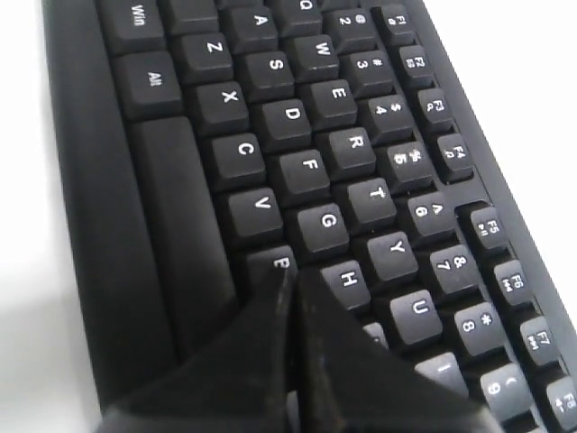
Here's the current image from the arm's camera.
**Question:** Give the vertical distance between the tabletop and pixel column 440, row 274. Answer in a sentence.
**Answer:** Pixel column 440, row 274 is 1.0 inches above the tabletop.

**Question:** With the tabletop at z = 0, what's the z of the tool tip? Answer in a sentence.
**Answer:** The tool tip's height over the tabletop is 1.1 inches.

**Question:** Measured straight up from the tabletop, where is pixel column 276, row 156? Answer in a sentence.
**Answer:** Pixel column 276, row 156 is 0.8 inches above the tabletop.

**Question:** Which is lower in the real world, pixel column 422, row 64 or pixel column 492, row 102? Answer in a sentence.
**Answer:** Of pixel column 422, row 64 and pixel column 492, row 102, pixel column 492, row 102 is lower.

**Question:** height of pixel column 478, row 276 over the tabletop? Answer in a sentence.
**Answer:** Measured up from the tabletop, pixel column 478, row 276 is at 0.9 inches.

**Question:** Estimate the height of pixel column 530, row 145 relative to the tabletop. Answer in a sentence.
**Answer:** Relative to the tabletop, the height of pixel column 530, row 145 is 0.0 inches.

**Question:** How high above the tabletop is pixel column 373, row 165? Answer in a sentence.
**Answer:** Measured up from the tabletop, pixel column 373, row 165 is at 0.9 inches.

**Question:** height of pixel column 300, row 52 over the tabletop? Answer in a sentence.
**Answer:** Measured up from the tabletop, pixel column 300, row 52 is at 0.8 inches.

